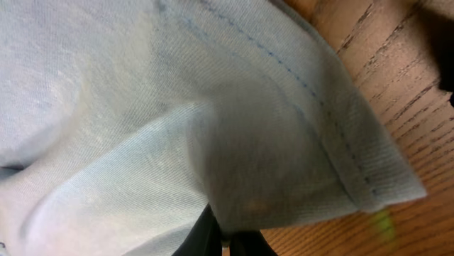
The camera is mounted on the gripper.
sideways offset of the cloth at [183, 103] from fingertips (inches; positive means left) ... 0.6
